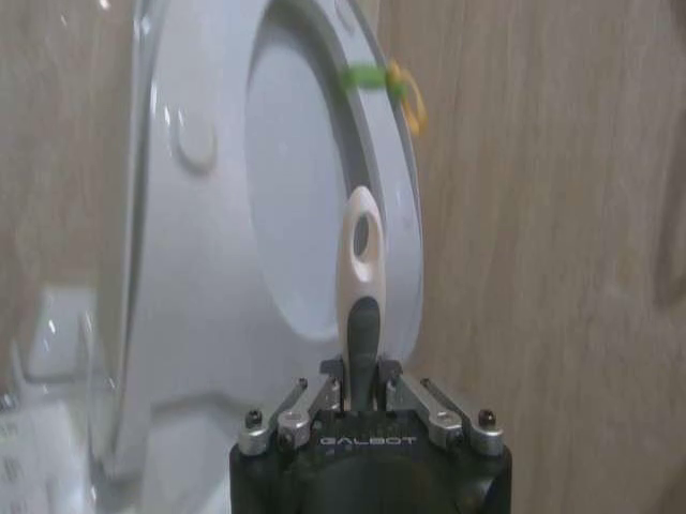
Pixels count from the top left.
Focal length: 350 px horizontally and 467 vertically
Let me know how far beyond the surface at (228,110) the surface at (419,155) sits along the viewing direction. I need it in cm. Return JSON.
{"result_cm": 56.2}
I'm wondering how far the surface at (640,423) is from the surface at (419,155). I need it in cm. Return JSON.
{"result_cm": 57.3}
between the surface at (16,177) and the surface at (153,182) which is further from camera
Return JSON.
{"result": "surface at (16,177)"}
